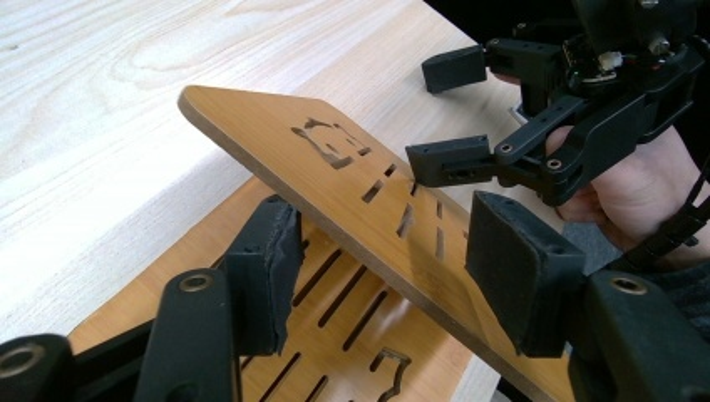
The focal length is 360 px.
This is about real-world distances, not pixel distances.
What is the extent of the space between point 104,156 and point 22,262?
0.06m

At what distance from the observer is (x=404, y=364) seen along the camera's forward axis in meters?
0.17

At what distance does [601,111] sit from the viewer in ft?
0.50

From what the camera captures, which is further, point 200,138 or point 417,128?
point 417,128

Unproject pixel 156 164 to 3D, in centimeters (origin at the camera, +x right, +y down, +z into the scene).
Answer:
(-10.0, -1.8, 18.2)

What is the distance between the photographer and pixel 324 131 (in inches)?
6.51

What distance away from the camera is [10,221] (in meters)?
0.15

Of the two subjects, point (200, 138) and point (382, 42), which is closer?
point (200, 138)

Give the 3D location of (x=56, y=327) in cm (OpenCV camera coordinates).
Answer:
(-11.9, 5.0, 14.3)

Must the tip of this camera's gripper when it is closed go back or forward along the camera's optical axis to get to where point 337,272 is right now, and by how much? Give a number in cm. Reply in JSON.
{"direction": "forward", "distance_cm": 6.5}

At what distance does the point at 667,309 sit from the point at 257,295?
73 mm

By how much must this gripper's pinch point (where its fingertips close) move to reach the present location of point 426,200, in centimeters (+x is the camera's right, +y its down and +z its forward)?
(2.5, -0.8, 6.5)

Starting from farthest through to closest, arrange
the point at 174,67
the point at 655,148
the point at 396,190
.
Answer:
1. the point at 174,67
2. the point at 655,148
3. the point at 396,190

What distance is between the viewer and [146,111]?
193mm

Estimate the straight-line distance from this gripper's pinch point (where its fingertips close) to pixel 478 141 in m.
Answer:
0.08

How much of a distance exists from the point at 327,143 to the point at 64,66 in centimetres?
15.3

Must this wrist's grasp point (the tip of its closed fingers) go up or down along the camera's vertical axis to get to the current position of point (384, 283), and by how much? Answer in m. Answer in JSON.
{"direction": "down", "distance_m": 0.034}

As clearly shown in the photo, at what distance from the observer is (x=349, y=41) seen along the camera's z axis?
0.862 ft

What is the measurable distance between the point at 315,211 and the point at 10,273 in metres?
0.14

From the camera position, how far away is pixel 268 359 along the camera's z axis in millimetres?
153

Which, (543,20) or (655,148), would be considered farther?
(543,20)

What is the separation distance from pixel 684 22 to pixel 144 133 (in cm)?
24.4

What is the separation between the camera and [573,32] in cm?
21.3

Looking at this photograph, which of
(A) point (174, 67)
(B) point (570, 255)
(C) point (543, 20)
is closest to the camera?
(B) point (570, 255)

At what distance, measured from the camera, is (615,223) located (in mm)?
215

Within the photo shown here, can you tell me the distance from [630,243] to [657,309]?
0.20m

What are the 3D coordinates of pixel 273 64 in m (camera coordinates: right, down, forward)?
(-0.052, -0.088, 0.232)
